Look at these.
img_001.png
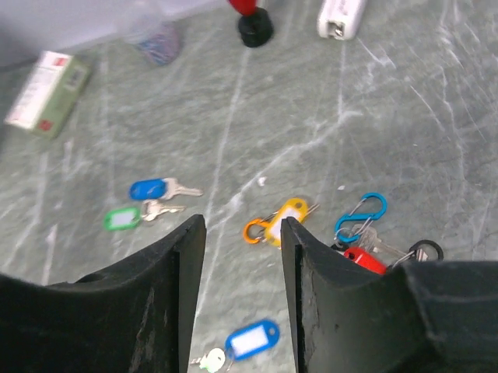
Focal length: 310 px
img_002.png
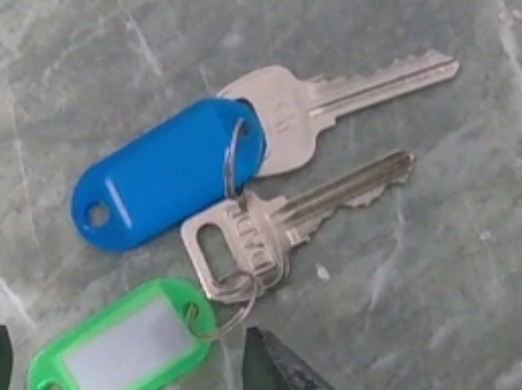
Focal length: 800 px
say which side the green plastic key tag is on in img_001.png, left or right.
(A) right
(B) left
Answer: B
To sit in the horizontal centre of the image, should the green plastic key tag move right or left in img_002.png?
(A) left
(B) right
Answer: B
